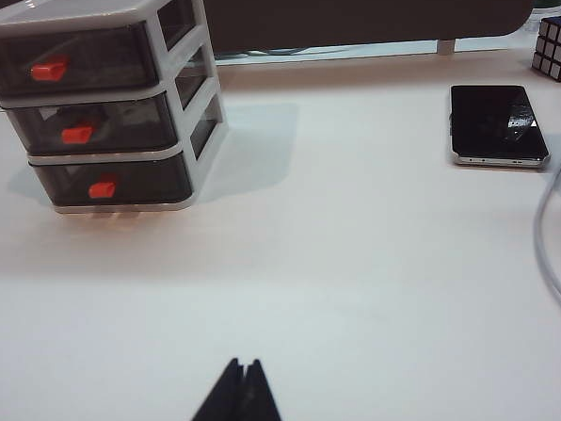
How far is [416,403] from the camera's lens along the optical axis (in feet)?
0.681

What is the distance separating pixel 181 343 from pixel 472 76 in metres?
0.482

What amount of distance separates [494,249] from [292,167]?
0.615ft

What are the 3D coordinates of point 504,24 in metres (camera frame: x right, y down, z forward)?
(0.301, -0.250, 0.572)

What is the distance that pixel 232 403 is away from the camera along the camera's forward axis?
0.085 m

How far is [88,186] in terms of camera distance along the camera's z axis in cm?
36.3

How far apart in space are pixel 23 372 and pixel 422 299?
235 millimetres

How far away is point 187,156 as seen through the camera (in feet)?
1.151

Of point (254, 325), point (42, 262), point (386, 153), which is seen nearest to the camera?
point (254, 325)

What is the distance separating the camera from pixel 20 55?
0.288 meters

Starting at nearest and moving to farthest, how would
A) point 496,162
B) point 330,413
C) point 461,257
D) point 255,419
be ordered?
point 255,419 → point 330,413 → point 461,257 → point 496,162

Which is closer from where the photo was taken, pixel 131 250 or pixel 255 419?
pixel 255 419

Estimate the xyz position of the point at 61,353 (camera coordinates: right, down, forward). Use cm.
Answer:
(-12.8, 8.4, 25.4)

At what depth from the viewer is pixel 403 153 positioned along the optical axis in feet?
1.313

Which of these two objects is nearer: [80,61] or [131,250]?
[80,61]

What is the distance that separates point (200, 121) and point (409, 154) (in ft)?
0.672

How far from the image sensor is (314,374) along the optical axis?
0.741 ft

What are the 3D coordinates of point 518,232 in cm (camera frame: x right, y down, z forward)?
(16.6, 1.5, 29.8)

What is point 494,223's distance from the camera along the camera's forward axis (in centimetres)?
30.8

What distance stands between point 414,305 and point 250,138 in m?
0.267

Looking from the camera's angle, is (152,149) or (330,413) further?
(152,149)

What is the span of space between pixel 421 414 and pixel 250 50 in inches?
22.67

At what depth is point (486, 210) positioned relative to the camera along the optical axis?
321mm
